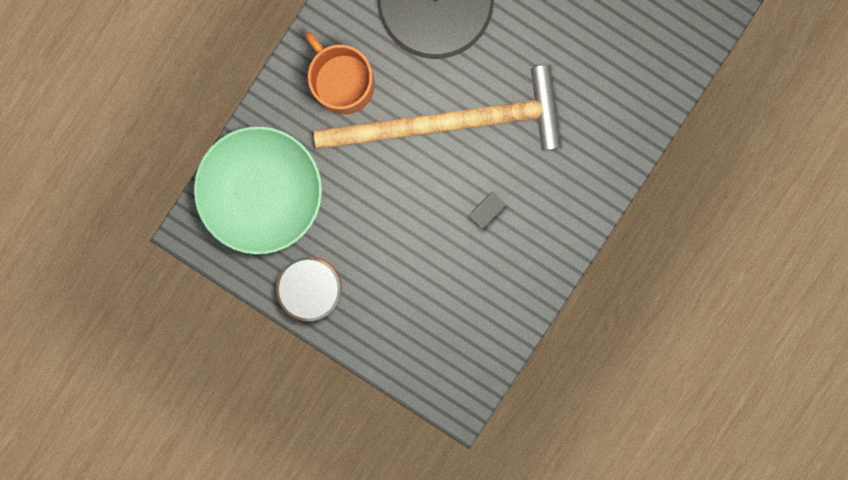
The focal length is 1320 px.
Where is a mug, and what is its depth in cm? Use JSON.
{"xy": [340, 77], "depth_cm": 176.2}
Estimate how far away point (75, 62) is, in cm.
263.9
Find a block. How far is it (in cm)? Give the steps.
Location: (487, 210)
Edges: (475, 222), (499, 198)
Span in the image = sqrt((499 - 475)**2 + (222 - 198)**2) = 34 px
True span ~ 4.5 cm
Distance = focal length * true span / span in the image = 1320 * 4.5 / 34 = 174.7 cm
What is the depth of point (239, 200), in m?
1.765
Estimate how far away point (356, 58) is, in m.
1.757
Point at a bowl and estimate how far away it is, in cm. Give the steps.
Location: (257, 190)
Edges: (198, 170), (317, 210)
Span in the image = sqrt((317 - 198)**2 + (210 - 170)**2) = 126 px
True span ~ 16.5 cm
Distance = focal length * true span / span in the image = 1320 * 16.5 / 126 = 172.9 cm
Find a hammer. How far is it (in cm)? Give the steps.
Location: (460, 119)
Edges: (314, 139), (555, 106)
Span in the image = sqrt((555 - 314)**2 + (139 - 106)**2) = 243 px
True span ~ 32.2 cm
Distance = focal length * true span / span in the image = 1320 * 32.2 / 243 = 174.9 cm
